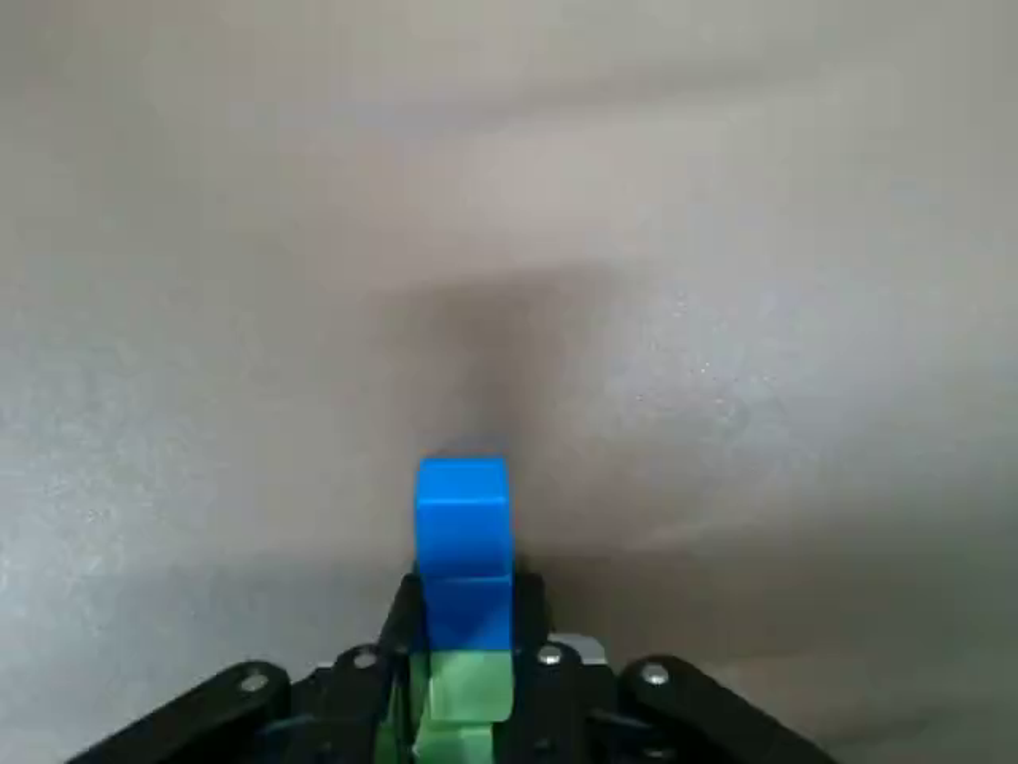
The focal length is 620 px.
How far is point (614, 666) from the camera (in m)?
0.167
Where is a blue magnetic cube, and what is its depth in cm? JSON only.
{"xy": [468, 611], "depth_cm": 13.7}
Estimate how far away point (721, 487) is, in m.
0.150
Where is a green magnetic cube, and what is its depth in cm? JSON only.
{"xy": [471, 680], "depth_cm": 13.9}
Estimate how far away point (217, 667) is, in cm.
15.9
